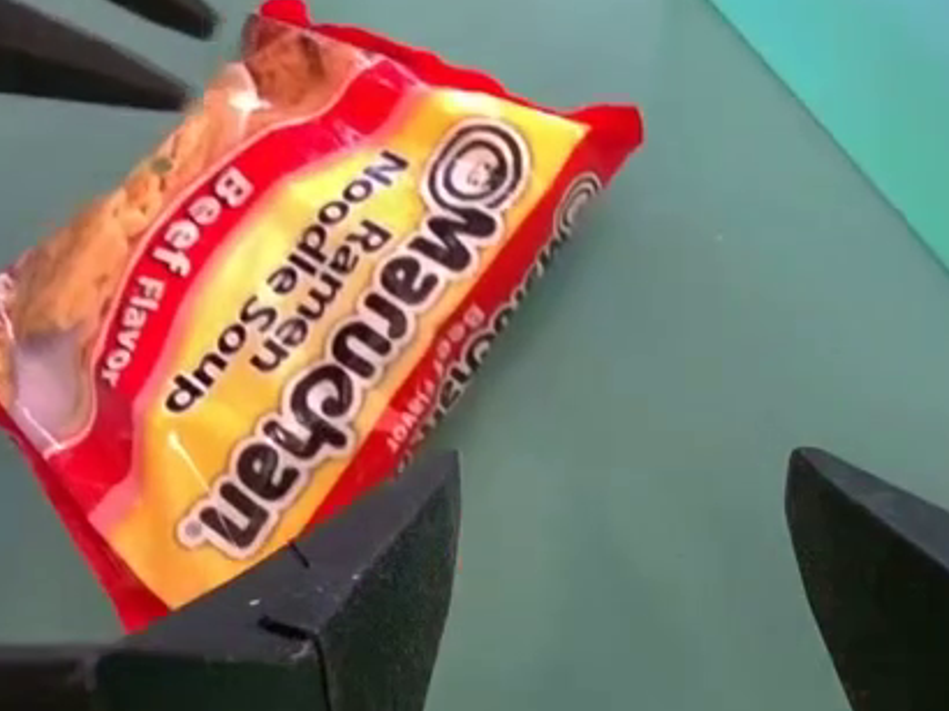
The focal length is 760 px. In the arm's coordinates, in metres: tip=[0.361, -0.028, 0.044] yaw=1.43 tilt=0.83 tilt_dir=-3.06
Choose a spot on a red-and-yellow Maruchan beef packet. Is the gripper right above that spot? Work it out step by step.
Red-and-yellow Maruchan beef packet: at (276, 343)
Where the gripper would land: (680, 561)
Gap right in the image ≈ -0.074 m
Gap up in the image ≈ 0.039 m
Image right, in the arm's axes = (cos(yaw), sin(yaw)) = (cos(1.43), sin(1.43)) = (0.140, 0.990)
Image up, in the arm's axes = (-sin(yaw), cos(yaw)) = (-0.990, 0.140)
Move = gap right * image right + gap up * image up = -0.074 * (0.140, 0.990) + 0.039 * (-0.990, 0.140) = (-0.049, -0.068) m
New position = tip + move = (0.361, -0.028) + (-0.049, -0.068) = (0.312, -0.096) m
Length of the move = sqrt((-0.049)^2 + (-0.068)^2) = 0.084 m
Lined up (within 0.02 m)? 0.084 >= 0.02, so no
